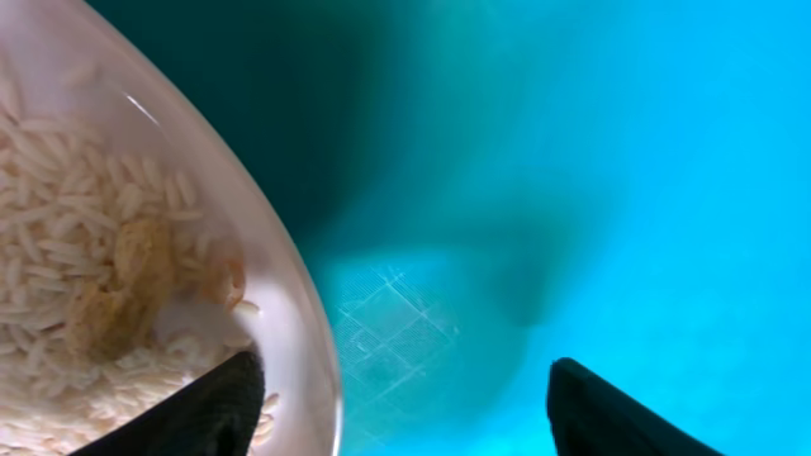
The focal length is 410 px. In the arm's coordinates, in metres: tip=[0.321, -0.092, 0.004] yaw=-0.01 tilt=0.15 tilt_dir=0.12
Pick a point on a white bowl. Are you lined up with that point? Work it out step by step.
White bowl: at (57, 37)
Where the gripper would land: (395, 337)
Gap right in the image ≈ -0.057 m
Gap up in the image ≈ 0.070 m
Image right, in the arm's axes = (cos(yaw), sin(yaw)) = (cos(-0.01), sin(-0.01)) = (1.000, -0.010)
Image up, in the arm's axes = (-sin(yaw), cos(yaw)) = (0.010, 1.000)
Move = gap right × image right + gap up × image up = -0.057 × (1.000, -0.010) + 0.070 × (0.010, 1.000) = (-0.056, 0.071) m
New position = tip + move = (0.321, -0.092) + (-0.056, 0.071) = (0.265, -0.021) m
Distance to move = √((-0.056)² + 0.071²) = 0.090 m
Lined up (within 0.02 m)? 0.090 ≥ 0.02, so no
